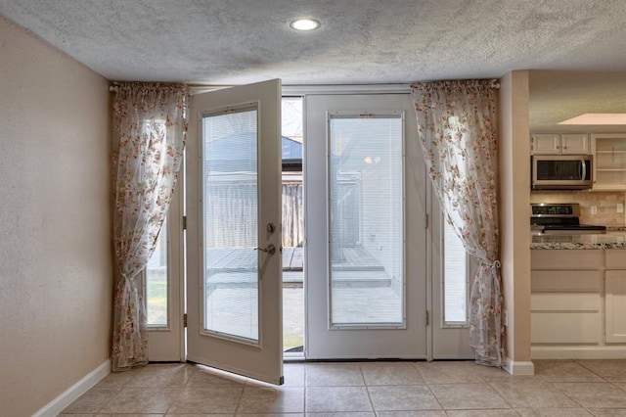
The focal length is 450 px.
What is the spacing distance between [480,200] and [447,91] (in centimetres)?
86

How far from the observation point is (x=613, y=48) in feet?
8.94

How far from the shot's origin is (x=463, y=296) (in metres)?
3.54

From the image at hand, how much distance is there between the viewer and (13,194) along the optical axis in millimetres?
2320

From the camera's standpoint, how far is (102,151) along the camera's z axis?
3289 mm

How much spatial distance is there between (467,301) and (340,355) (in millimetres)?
1066

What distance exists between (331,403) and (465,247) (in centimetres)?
152

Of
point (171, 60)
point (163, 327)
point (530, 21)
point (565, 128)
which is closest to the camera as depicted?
point (530, 21)

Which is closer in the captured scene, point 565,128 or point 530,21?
point 530,21

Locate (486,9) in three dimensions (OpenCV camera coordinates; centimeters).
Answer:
(83, -96, 218)

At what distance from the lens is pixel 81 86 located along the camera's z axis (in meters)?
3.01

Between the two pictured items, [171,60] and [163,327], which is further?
[163,327]

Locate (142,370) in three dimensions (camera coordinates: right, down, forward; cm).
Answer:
(-126, 120, 335)

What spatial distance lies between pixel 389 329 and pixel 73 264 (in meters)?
2.29

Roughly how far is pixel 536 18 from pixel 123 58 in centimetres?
240

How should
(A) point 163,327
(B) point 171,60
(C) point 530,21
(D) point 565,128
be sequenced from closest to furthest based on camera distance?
(C) point 530,21
(B) point 171,60
(A) point 163,327
(D) point 565,128

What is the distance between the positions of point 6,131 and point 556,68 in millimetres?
3384

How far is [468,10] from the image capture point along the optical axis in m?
2.19

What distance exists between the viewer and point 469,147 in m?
3.38

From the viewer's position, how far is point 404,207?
11.6ft

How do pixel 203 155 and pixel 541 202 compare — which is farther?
pixel 541 202

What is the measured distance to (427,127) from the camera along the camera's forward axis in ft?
11.4

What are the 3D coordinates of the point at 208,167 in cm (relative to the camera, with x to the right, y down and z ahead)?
(-78, -30, 338)
